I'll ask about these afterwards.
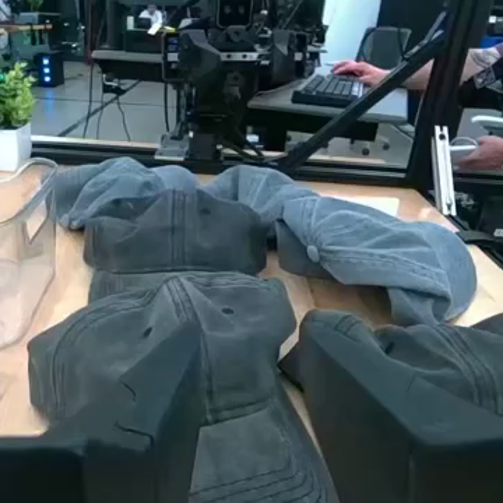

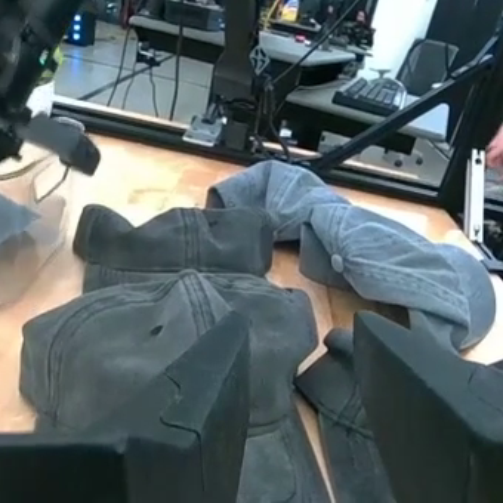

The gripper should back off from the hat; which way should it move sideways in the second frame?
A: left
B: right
A
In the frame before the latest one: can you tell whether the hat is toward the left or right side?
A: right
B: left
A
